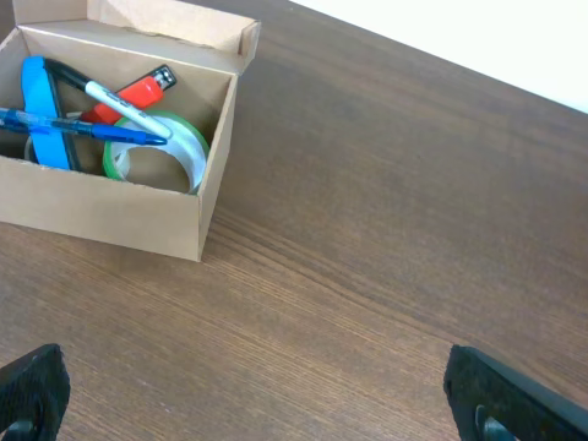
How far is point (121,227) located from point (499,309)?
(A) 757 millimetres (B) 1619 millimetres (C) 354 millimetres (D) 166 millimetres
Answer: C
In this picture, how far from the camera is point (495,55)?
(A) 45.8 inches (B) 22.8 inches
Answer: B
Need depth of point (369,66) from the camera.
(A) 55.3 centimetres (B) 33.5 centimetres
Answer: A
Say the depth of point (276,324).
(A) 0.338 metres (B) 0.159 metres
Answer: A
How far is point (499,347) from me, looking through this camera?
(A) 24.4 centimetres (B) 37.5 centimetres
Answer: B
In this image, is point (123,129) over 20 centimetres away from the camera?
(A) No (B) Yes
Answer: B
